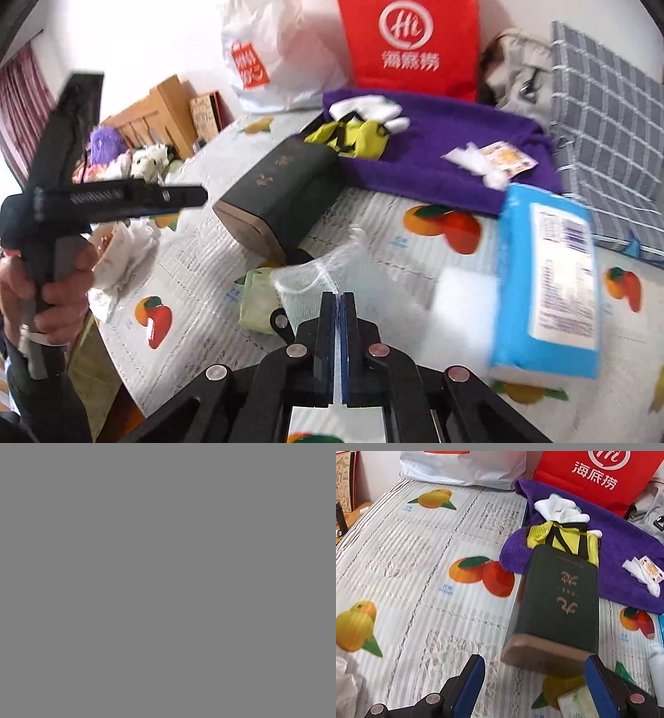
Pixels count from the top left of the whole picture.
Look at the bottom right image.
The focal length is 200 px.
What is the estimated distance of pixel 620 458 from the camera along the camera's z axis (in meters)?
0.288

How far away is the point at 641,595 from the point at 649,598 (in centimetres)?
1.9

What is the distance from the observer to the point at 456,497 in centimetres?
33.1

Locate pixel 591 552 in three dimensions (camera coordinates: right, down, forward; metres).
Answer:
(0.122, -0.045, 0.254)

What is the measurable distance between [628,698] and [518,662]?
0.126 meters

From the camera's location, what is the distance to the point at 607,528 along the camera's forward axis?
0.377 metres

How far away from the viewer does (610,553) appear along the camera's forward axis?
332 mm

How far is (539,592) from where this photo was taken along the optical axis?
0.176m

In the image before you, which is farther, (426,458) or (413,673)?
(426,458)

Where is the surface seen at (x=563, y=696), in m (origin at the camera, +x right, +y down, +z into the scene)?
(0.060, 0.109, 0.168)

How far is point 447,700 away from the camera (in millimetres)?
73

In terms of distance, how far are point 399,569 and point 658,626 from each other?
408mm

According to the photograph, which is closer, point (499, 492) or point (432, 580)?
point (432, 580)

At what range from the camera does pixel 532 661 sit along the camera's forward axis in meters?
0.168

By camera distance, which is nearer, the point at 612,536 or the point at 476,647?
the point at 476,647

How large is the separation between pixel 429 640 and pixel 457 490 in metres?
0.276

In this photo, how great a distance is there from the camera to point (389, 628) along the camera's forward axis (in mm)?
190
